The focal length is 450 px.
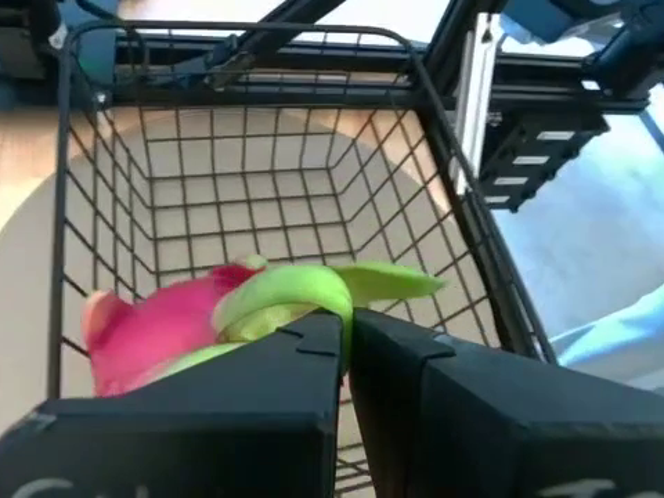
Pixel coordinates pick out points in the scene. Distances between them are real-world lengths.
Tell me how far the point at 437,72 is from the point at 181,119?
0.818 feet

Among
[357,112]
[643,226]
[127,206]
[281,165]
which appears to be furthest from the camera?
[643,226]

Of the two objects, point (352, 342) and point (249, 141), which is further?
point (249, 141)

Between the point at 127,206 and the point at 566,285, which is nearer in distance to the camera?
the point at 127,206

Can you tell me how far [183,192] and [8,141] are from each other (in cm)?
15.1

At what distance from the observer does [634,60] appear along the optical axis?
0.504 metres

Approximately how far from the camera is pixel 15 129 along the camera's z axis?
14.30 inches

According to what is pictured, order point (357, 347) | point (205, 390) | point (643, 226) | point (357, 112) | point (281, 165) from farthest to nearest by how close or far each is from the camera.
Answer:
point (643, 226), point (357, 112), point (281, 165), point (357, 347), point (205, 390)

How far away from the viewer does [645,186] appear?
186.6 cm

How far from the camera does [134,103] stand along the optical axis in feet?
1.315

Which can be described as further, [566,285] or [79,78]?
[566,285]

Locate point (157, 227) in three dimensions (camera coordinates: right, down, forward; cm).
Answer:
(-13.9, -1.7, 34.8)

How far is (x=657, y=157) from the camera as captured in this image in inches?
77.89

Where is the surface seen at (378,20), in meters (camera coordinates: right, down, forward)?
(0.053, -0.269, 0.531)

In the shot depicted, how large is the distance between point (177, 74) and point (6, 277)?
21.9 centimetres

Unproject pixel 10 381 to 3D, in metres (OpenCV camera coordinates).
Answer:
(-0.203, 0.084, 0.268)

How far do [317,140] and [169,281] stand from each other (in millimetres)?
199

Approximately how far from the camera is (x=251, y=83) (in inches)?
16.67

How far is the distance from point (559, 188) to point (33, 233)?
6.066 feet

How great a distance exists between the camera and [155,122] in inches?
15.84

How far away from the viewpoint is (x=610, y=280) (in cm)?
160.2

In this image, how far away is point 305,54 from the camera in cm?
44.9
